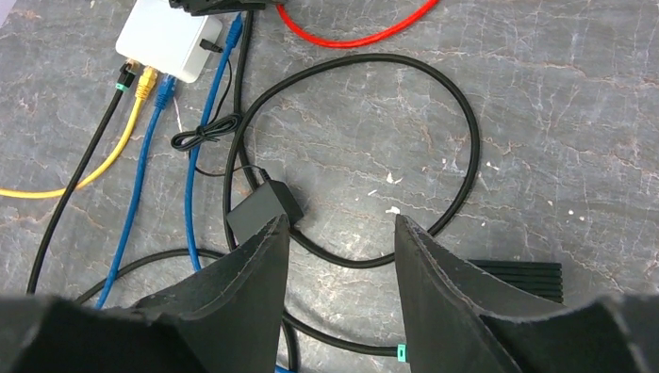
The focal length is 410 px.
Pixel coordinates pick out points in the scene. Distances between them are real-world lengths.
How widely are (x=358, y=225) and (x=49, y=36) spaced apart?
0.477 meters

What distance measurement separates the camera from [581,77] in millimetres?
271

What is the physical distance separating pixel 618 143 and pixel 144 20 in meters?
0.436

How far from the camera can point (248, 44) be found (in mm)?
383

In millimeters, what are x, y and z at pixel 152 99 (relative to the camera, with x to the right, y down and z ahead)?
(-183, -91, 426)

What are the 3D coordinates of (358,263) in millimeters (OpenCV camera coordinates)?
(22, 57, 306)

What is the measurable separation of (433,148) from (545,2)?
0.443 feet

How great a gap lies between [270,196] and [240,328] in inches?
9.16

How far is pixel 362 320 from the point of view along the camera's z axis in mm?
301

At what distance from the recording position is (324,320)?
0.312 meters

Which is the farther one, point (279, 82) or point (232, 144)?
point (279, 82)

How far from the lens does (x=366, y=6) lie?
1.137 ft

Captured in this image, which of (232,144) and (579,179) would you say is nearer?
(579,179)

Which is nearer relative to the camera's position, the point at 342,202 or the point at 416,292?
the point at 416,292

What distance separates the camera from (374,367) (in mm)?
291

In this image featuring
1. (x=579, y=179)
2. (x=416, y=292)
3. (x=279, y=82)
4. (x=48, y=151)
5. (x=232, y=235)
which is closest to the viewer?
(x=416, y=292)

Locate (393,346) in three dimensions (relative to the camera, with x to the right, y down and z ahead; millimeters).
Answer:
(46, 113, 289)

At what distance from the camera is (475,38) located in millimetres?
305

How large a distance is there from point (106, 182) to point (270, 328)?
389mm

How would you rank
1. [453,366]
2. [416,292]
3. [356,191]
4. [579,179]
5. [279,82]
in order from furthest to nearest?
1. [279,82]
2. [356,191]
3. [579,179]
4. [416,292]
5. [453,366]

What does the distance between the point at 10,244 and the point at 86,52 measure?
23.5 cm

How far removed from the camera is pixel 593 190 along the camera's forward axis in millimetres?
257

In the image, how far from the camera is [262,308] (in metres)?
0.099
